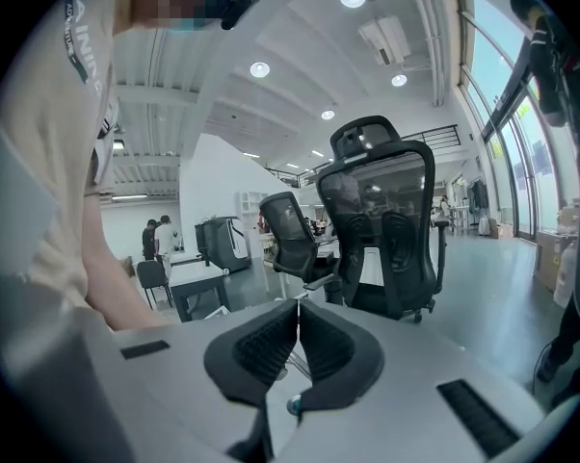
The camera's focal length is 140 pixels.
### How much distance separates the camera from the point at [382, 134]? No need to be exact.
Close to 17 inches.

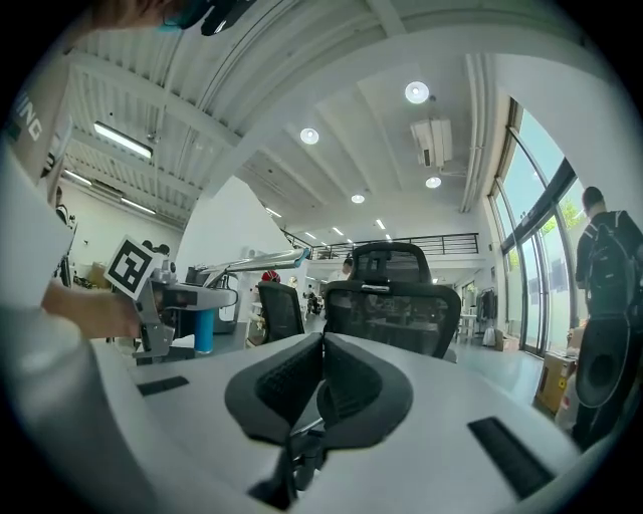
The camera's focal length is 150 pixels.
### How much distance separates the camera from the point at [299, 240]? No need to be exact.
Close to 275 inches.

